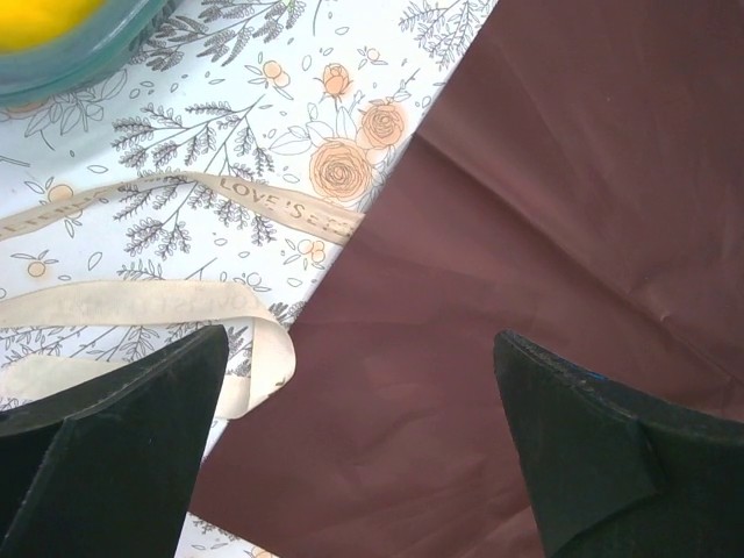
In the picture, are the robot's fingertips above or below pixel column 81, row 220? The robot's fingertips appear below pixel column 81, row 220 in the picture.
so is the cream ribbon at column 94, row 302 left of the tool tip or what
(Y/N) Y
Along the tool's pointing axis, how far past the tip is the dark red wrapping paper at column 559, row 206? 16.5 centimeters in the pointing direction.
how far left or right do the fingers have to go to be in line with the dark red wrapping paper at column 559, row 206 13.9 centimeters to the right to line up with the dark red wrapping paper at column 559, row 206.
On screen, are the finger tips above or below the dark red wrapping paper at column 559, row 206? The finger tips appear below the dark red wrapping paper at column 559, row 206 in the shot.
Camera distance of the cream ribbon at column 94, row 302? It's about 25.3 centimeters away.
